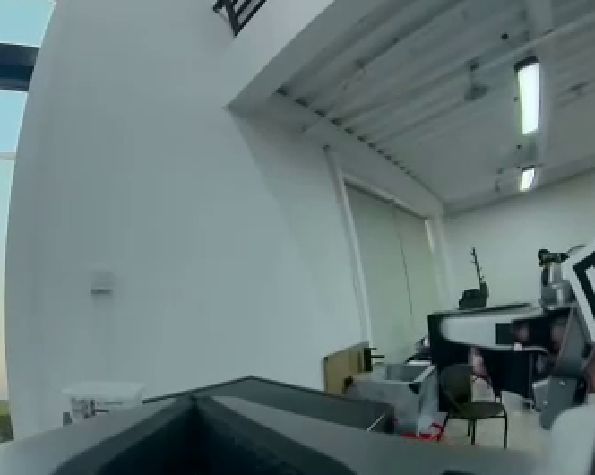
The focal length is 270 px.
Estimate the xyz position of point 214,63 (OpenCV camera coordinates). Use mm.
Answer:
(-517, -1306, 1784)

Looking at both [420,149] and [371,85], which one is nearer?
[371,85]

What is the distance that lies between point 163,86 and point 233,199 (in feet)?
2.645

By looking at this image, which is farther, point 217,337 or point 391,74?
point 391,74

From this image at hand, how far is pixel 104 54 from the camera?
1.116 meters

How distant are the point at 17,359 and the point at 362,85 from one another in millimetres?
2790

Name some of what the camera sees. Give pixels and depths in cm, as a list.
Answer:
- washing machine (309, 404): 58.3 cm
- small white tub (99, 404): 35.4 cm

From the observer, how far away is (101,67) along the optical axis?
1081 millimetres

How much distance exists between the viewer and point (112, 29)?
119.5 centimetres

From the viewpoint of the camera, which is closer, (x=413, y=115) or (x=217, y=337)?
(x=217, y=337)

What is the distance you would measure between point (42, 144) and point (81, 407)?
3.586 feet

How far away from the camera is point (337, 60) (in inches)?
74.92

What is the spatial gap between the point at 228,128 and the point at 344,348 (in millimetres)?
1734

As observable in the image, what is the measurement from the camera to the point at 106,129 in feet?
3.367

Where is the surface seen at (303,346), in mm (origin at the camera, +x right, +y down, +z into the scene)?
(66, 674, 1662)

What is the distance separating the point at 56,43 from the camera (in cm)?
90.3

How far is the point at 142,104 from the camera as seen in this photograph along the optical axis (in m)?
1.220

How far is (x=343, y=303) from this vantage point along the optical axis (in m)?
2.123
